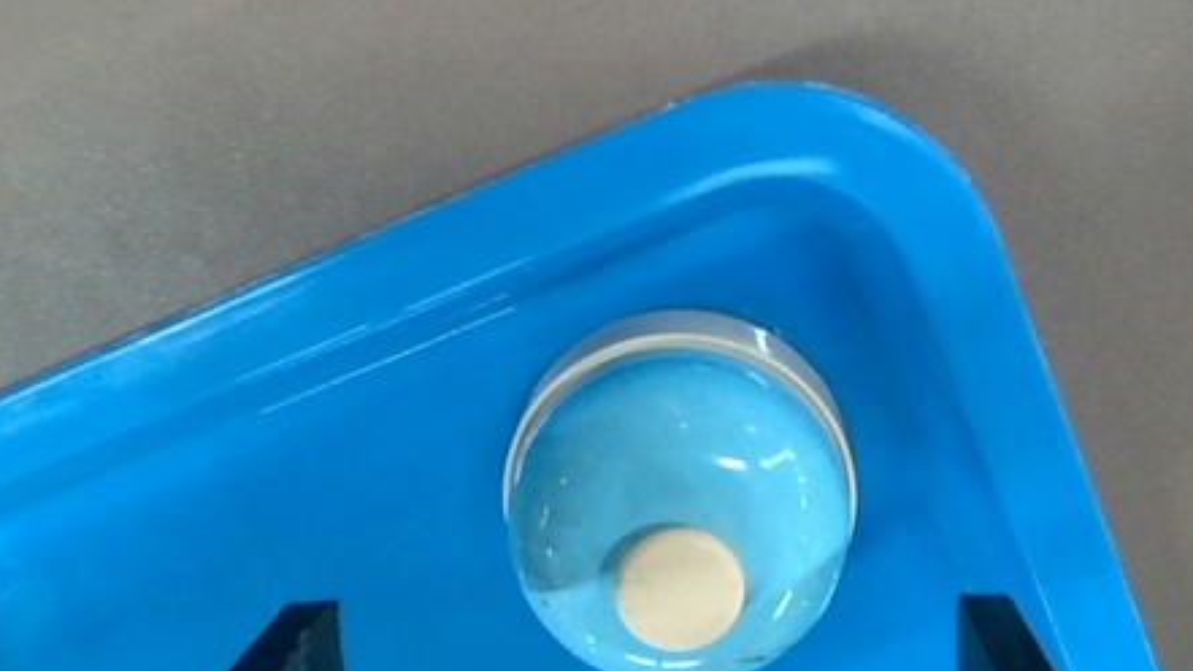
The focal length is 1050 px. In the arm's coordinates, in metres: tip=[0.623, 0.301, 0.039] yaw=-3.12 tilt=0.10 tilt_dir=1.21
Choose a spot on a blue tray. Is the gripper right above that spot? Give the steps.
Blue tray: at (71, 550)
Where the gripper would land: (649, 615)
Error right in the image: about -0.120 m
Error up in the image: about -0.010 m, ignoring height (the point only appears above the landing spot because of the viewpoint)
Image right, in the arm's axes = (cos(yaw), sin(yaw)) = (cos(-3.12), sin(-3.12)) = (-1.000, -0.022)
Image up, in the arm's axes = (-sin(yaw), cos(yaw)) = (0.022, -1.000)
Move = error right * image right + error up * image up = -0.120 * (-1.000, -0.022) + (-0.010) * (0.022, -1.000) = (0.120, 0.013) m
New position = tip + move = (0.623, 0.301) + (0.120, 0.013) = (0.743, 0.314) m
Length of the move = sqrt(0.120^2 + 0.013^2) = 0.121 m
Lined up (within 0.02 m)? 0.121 >= 0.02, so no
